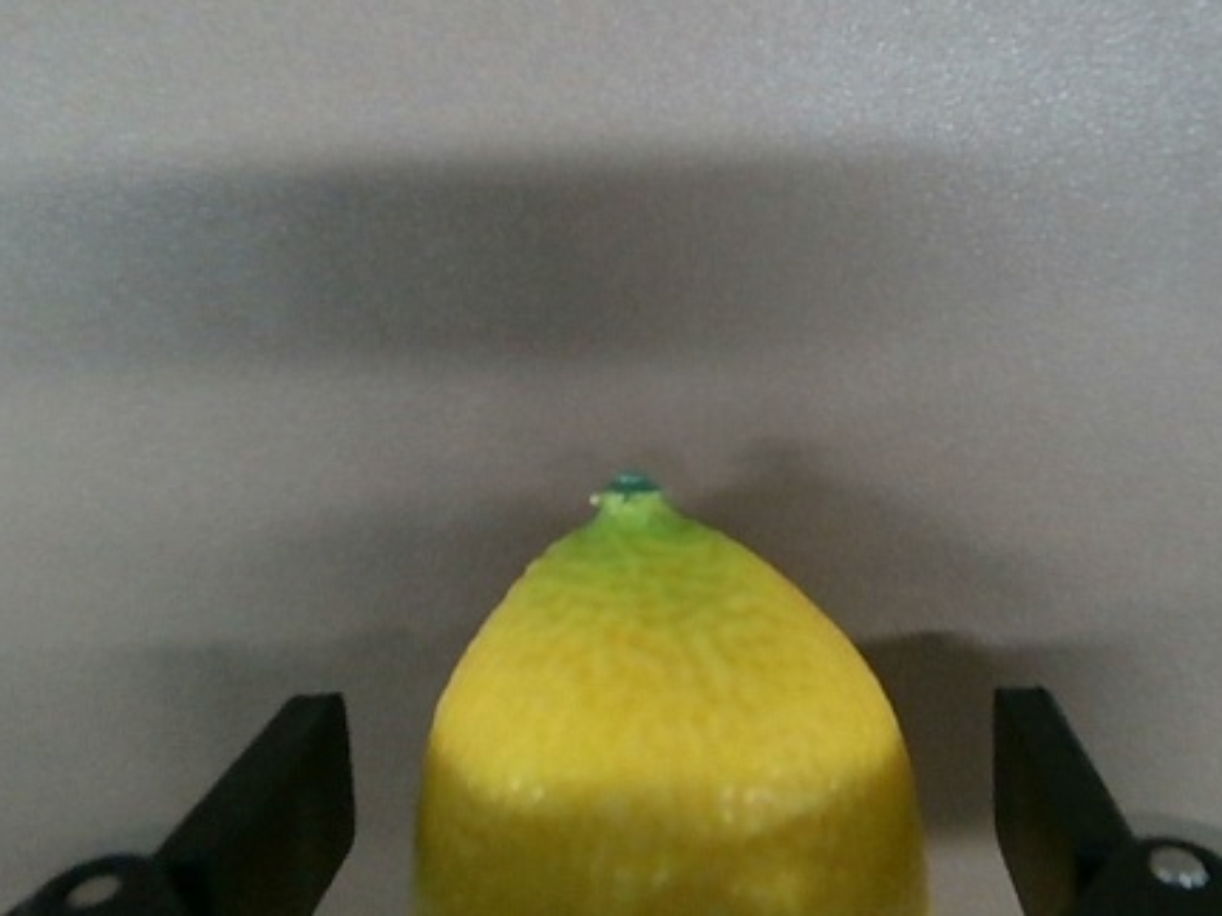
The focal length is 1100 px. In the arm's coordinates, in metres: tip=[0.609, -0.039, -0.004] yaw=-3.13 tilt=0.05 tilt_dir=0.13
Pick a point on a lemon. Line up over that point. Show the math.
Lemon: at (670, 687)
Going straight down, the gripper lands at: (674, 707)
Error right in the picture: about 0.005 m
Error up in the picture: about 0.023 m
Picture right, in the arm's axes = (cos(yaw), sin(yaw)) = (cos(-3.13), sin(-3.13)) = (-1.000, -0.012)
Picture up, in the arm's axes = (-sin(yaw), cos(yaw)) = (0.012, -1.000)
Move = error right * picture right + error up * picture up = 0.005 * (-1.000, -0.012) + 0.023 * (0.012, -1.000) = (-0.005, -0.023) m
Goal = tip + move = (0.609, -0.039) + (-0.005, -0.023) = (0.604, -0.062) m
Length of the move = sqrt((-0.005)^2 + (-0.023)^2) = 0.024 m
Lined up already (within 0.02 m)? 0.024 >= 0.02, so no
